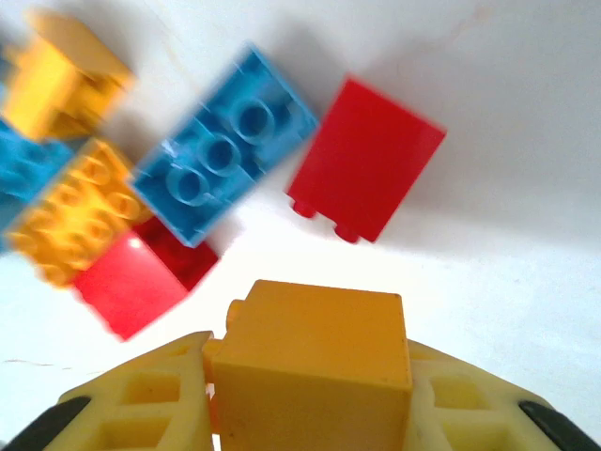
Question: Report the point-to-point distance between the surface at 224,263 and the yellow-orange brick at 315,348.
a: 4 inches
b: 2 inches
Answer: a

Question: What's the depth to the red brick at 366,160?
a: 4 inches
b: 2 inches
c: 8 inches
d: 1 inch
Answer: a

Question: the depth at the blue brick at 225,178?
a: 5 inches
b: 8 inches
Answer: a

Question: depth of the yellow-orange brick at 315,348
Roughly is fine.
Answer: 3 inches

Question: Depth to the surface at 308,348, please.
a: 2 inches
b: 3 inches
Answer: b

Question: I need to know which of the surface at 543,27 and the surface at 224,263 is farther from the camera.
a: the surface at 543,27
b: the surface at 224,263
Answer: b

